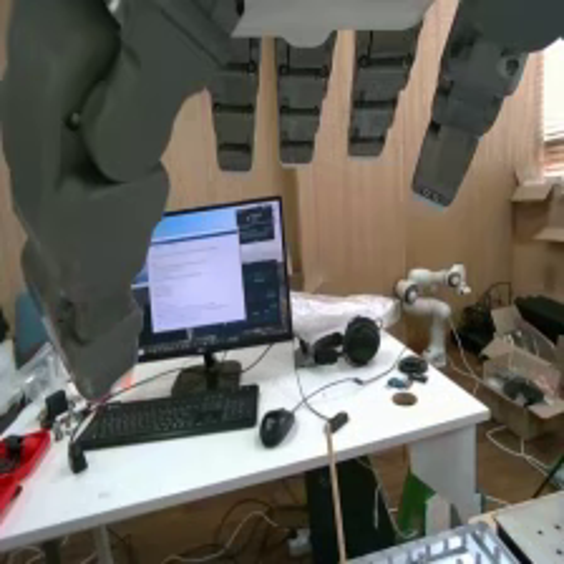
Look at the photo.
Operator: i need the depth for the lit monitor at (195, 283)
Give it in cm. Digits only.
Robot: 101.8
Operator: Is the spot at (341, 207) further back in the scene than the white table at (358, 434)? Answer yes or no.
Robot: Yes.
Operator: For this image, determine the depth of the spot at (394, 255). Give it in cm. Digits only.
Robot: 274.9
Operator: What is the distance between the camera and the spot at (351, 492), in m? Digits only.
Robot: 0.993
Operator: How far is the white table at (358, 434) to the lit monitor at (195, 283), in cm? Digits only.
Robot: 56.0
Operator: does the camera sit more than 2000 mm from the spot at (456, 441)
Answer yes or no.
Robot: No.
